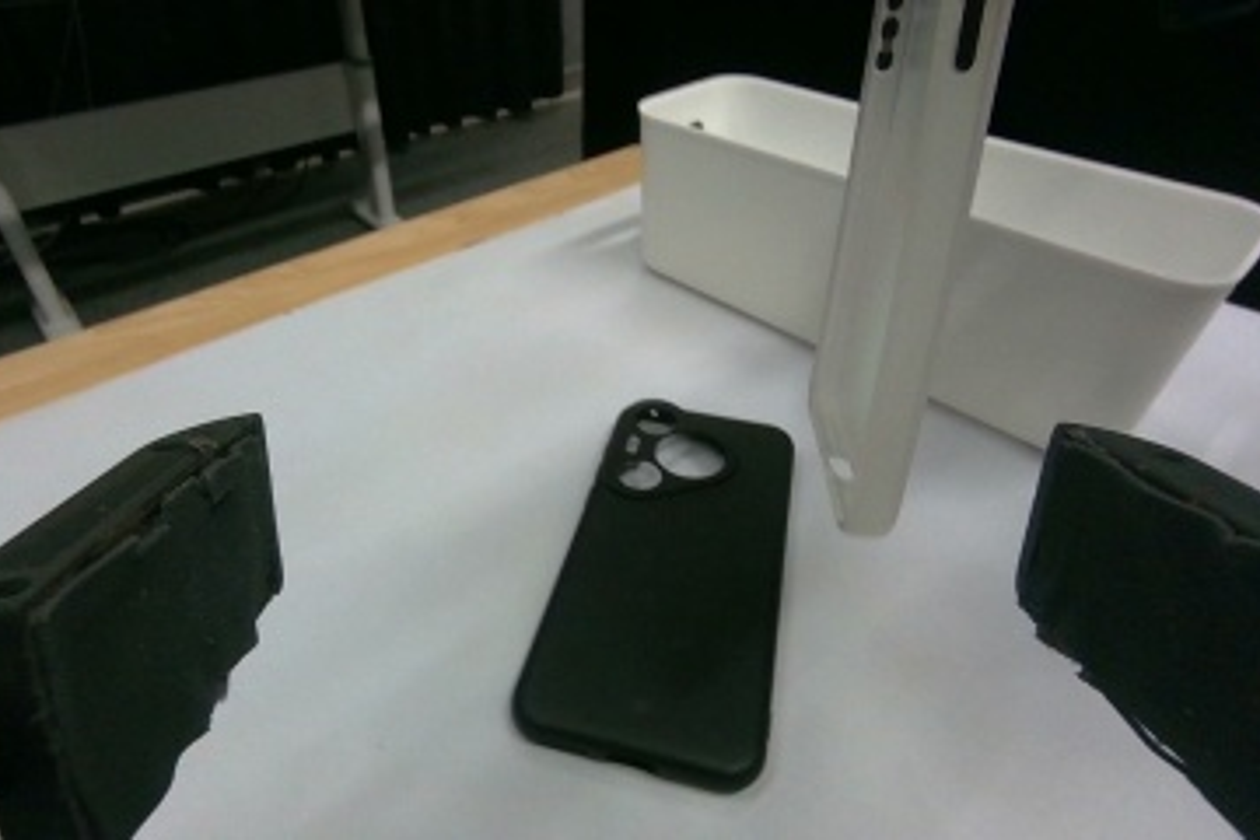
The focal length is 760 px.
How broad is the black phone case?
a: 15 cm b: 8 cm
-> b: 8 cm
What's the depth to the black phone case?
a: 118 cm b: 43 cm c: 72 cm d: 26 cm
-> d: 26 cm
